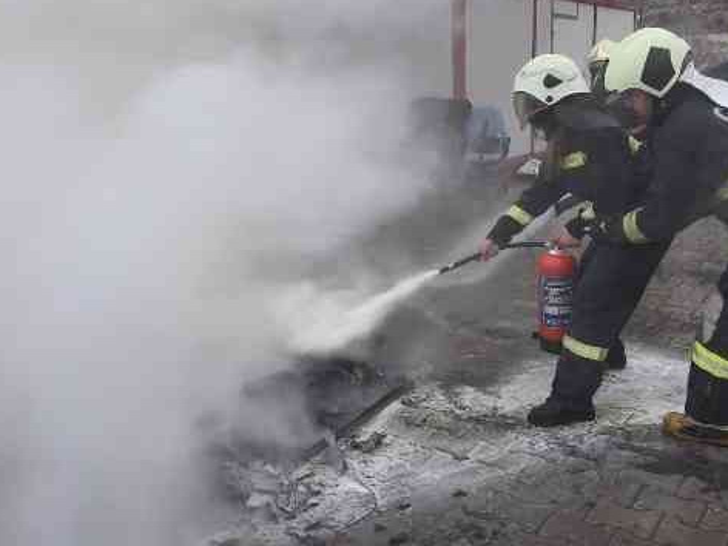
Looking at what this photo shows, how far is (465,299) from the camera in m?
5.48

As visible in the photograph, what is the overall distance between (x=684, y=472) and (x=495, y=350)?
153cm

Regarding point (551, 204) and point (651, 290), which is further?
point (651, 290)

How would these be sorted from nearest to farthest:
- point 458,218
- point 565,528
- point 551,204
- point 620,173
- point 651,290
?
1. point 565,528
2. point 620,173
3. point 551,204
4. point 651,290
5. point 458,218

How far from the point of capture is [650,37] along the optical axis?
2978 mm

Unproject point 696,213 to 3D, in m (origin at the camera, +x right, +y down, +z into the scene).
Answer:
(1.29, -0.23, 3.06)

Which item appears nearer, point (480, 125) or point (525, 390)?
point (525, 390)

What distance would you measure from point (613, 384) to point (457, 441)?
106 cm

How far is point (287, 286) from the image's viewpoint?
4554 mm

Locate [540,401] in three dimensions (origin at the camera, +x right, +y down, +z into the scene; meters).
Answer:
(0.85, 0.62, 3.80)

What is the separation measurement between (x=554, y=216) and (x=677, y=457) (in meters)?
1.52

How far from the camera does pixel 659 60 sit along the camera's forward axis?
115 inches

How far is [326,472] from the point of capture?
124 inches

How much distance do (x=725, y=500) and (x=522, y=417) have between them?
979 mm

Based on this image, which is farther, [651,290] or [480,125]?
[480,125]

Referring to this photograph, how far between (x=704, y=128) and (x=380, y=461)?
1.79 meters

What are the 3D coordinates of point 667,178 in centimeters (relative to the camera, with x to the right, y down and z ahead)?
(115, -36, 297)

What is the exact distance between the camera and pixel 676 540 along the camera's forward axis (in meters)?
2.65

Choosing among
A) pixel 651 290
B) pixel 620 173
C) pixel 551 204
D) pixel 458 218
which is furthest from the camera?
pixel 458 218

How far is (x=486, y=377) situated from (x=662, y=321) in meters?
1.48

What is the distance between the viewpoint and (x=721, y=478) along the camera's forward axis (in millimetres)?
3033

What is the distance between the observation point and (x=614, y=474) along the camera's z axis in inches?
122

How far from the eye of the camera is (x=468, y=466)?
3201 mm
